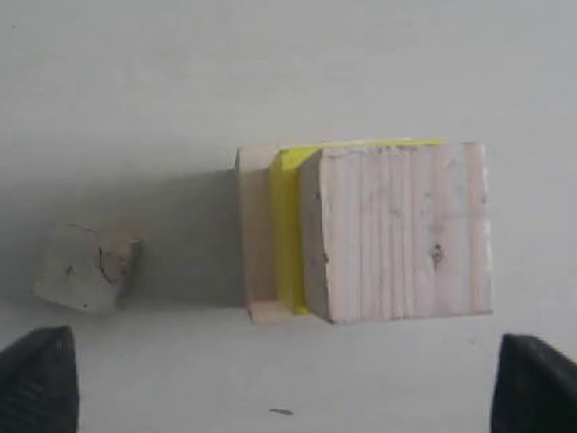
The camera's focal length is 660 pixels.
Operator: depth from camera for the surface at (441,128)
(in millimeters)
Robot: Maybe 384 millimeters.
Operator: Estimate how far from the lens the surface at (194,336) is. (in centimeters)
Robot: It's 36.4 centimeters away.
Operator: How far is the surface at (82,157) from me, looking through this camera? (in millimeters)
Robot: It's about 362 millimeters away.
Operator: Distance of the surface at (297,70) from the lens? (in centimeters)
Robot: 37.6 centimeters from the camera.
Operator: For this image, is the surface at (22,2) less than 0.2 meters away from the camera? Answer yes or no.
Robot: No
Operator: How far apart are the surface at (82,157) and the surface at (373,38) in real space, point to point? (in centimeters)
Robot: About 17.9 centimeters apart.
